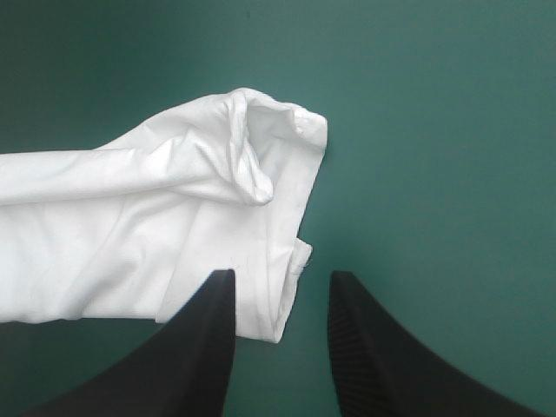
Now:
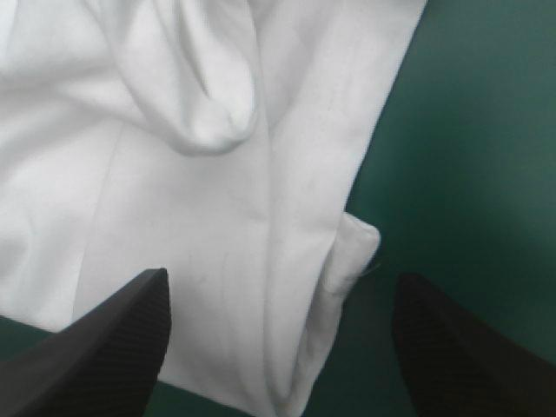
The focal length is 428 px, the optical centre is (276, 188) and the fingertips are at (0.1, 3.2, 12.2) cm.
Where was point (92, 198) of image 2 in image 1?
[179, 237]
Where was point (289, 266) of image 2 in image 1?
[274, 261]
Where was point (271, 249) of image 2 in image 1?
[267, 253]
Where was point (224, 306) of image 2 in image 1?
[248, 280]
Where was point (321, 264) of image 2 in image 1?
[287, 260]
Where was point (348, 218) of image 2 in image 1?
[298, 240]
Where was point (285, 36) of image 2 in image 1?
[270, 166]
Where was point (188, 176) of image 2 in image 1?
[232, 222]
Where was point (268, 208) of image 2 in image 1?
[265, 234]
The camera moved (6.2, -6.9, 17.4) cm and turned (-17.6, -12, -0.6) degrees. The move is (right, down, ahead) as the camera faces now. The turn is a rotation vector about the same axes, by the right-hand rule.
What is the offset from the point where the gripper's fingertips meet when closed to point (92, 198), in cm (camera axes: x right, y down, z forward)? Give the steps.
In image 1: (179, 237)
Lens distortion: small
Corrected for the turn = (179, 237) rotated by (17.6, 12, 0.6) degrees = (271, 104)
Disparity in x = 271 - 92 = 179 px
Pixels from centre = 271 - 276 = -5 px
Depth = (focal length * move right - pixels from centre * move ahead) / disparity = (428 * 6.2 - (-5) * 17.4) / 179 = (2653.6 - (-87)) / 179 = 2740.6 / 179 = 15.3 cm
Right of the camera = (x - centre x) * depth / focal length = (92 - 276) * 15.3 / 428 = -6.6 cm
Down from the camera = (y - centre y) * depth / focal length = (198 - 188) * 15.3 / 428 = 0.4 cm
From the fingertips = (right, down, depth) - fingertips = (-6.6, 0.4, 15.3) - (0.1, 3.2, 12.2) = (-6.7, -2.8, 3.1) cm
Would the fingertips close on that exact spot? no
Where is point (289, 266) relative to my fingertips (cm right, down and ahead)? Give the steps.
In image 1: (274, 261)
Lens distortion: small
Corrected for the turn = (274, 261) rotated by (17.6, 12, 0.6) degrees = (365, 129)
Disparity in y = 129 - 266 = -137 px
Pixels from centre = 129 - 188 = -59 px
Depth = (focal length * move down - pixels from centre * move ahead) / disparity = (428 * (-6.9) - (-59) * 17.4) / (-137) = (-2953.2 - (-1026.6)) / (-137) = -1926.6 / (-137) = 14.1 cm
Right of the camera = (x - centre x) * depth / focal length = (289 - 276) * 14.1 / 428 = 0.4 cm
Down from the camera = (y - centre y) * depth / focal length = (266 - 188) * 14.1 / 428 = 2.6 cm
From the fingertips = (right, down, depth) - fingertips = (0.4, 2.6, 14.1) - (0.1, 3.2, 12.2) = (0.3, -0.6, 1.9) cm
Would the fingertips close on that exact spot? no
